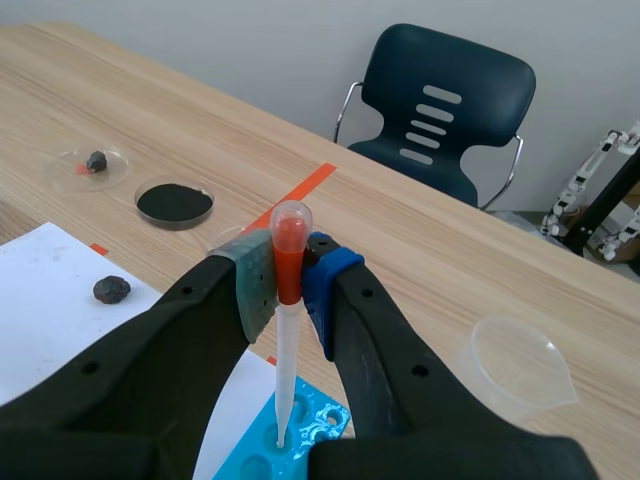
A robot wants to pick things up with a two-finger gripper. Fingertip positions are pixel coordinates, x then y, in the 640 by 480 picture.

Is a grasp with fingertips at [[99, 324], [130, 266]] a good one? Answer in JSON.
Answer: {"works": true}

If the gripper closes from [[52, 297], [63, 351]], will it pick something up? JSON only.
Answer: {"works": false, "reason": "misses"}

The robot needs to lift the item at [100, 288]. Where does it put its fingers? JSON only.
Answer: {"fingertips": [[105, 271], [119, 319]]}

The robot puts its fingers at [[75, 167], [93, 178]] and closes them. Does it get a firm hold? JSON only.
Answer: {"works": false, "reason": "slips"}

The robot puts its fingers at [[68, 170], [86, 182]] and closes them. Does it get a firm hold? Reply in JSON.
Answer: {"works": false, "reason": "misses"}

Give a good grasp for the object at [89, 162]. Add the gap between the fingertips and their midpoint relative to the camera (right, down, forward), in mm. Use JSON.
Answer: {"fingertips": [[81, 173], [110, 162]], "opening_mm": 38, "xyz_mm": [-281, -86, 474]}

